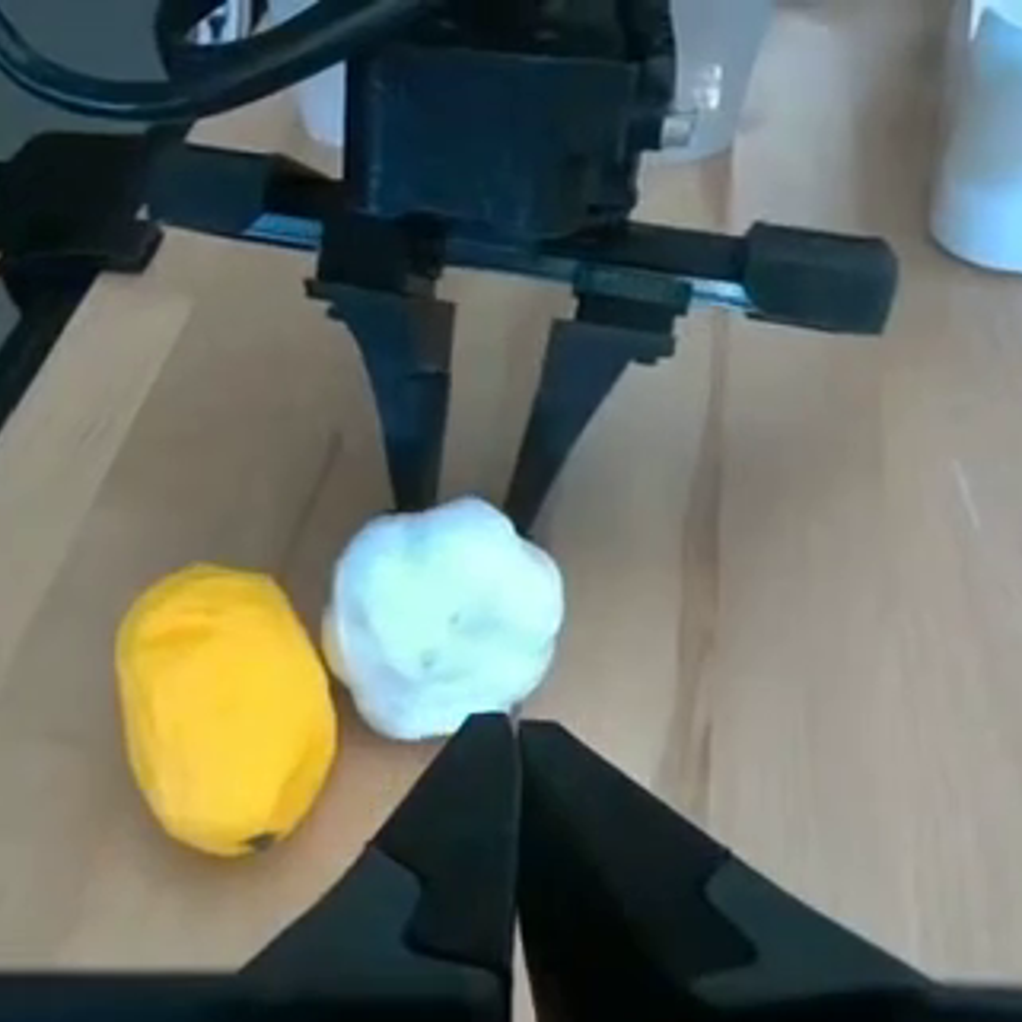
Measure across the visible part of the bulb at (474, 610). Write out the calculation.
Actual size ≈ 5.6 cm
Edges: (327, 647), (561, 589)
Size in the image = sqrt((561 - 327)^2 + (647 - 589)^2) = 241 px
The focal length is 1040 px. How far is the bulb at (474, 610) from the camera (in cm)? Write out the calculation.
Depth = focal length * actual size / size in the image = 1040 * 5.6 / 241 = 24.2 cm
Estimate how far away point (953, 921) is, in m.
0.22
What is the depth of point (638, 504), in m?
0.30
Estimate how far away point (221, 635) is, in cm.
22.6
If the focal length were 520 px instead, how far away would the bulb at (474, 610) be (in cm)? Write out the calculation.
Depth = focal length * actual size / size in the image = 520 * 5.6 / 241 = 12.1 cm
